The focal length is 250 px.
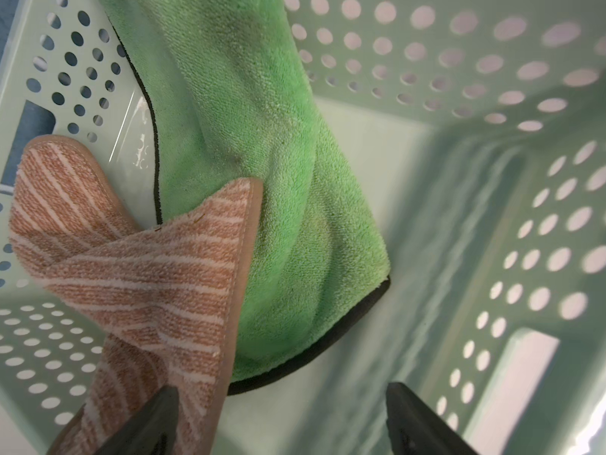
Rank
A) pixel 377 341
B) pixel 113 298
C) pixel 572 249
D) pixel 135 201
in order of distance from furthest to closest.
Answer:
1. pixel 135 201
2. pixel 377 341
3. pixel 113 298
4. pixel 572 249

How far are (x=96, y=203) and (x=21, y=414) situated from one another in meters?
0.129

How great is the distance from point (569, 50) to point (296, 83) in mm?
98

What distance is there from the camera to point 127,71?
20.8cm

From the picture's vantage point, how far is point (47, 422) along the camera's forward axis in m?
0.137

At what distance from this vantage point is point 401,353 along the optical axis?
6.03 inches

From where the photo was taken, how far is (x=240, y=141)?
135mm

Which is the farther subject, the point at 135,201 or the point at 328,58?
the point at 135,201

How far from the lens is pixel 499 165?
0.487 ft

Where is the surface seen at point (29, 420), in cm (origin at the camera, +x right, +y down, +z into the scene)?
(-16.2, 10.7, 13.4)

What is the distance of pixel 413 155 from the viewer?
6.34 inches

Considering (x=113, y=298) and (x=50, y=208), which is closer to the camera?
(x=113, y=298)

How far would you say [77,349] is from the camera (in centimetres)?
18.7

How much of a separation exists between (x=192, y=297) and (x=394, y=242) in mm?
117

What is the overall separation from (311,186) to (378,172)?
0.049 m

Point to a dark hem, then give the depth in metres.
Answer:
(342,327), 0.146 metres

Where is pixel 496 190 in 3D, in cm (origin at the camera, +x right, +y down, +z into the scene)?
(10.5, -1.9, 14.8)

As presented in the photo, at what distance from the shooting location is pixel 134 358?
0.134m
